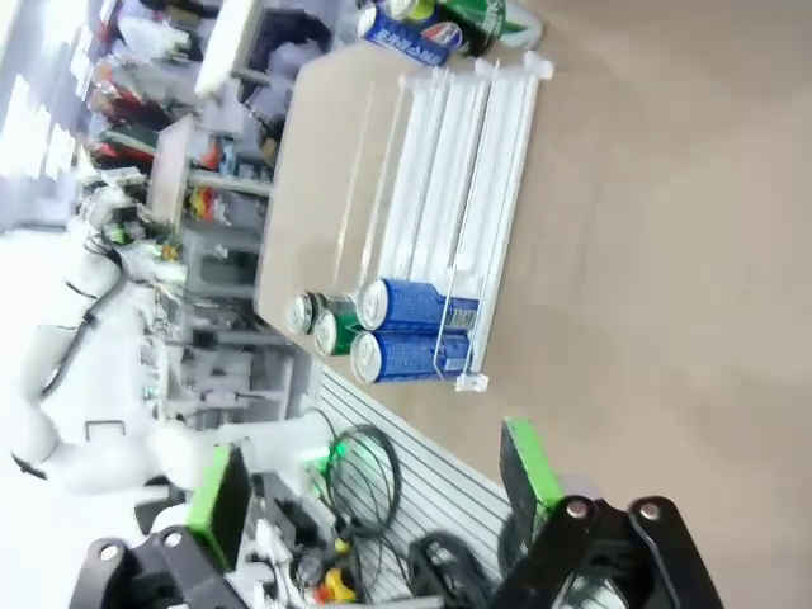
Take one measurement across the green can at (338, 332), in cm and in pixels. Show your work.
Physical size ≈ 4.5 cm
Edge pixels: (338, 314), (338, 354)
Size in pixels = 354 − 314 = 40 px
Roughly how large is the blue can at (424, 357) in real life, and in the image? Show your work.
Physical size ≈ 12.8 cm
Edge pixels: (350, 357), (466, 357)
Size in pixels = 466 − 350 = 116 px
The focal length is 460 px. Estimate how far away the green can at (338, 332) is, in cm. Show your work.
Distance from the camera = focal length × physical size ÷ size in pixels = 460 × 4.5 ÷ 40 = 51.8 cm
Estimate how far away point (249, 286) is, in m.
2.70
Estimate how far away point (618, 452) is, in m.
0.38
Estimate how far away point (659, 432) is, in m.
0.35
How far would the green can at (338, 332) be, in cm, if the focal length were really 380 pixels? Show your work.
Distance from the camera = focal length × physical size ÷ size in pixels = 380 × 4.5 ÷ 40 = 42.8 cm
